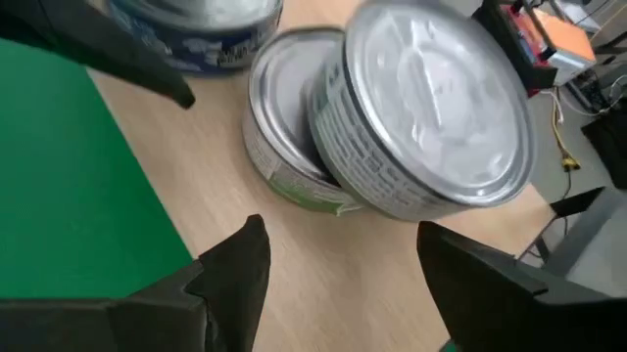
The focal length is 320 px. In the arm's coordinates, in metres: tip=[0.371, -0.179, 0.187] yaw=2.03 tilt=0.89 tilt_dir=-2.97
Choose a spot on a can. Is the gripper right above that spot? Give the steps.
Can: pixel (208, 34)
Spot straight below the gripper: (311, 257)
Gap right in the picture ≈ -0.059 m
Gap up in the picture ≈ 0.084 m
Picture right, in the arm's axes = (cos(yaw), sin(yaw)) = (cos(2.03), sin(2.03)) = (-0.443, 0.896)
Picture up, in the arm's axes = (-sin(yaw), cos(yaw)) = (-0.896, -0.443)
Move = gap right · picture right + gap up · picture up = -0.059 · (-0.443, 0.896) + 0.084 · (-0.896, -0.443) = (-0.049, -0.090) m
Target = tip + move = (0.371, -0.179) + (-0.049, -0.090) = (0.322, -0.269) m
Length of the move = √((-0.049)² + (-0.090)²) = 0.102 m
Lined up (within 0.02 m)? 0.102 ≥ 0.02, so no
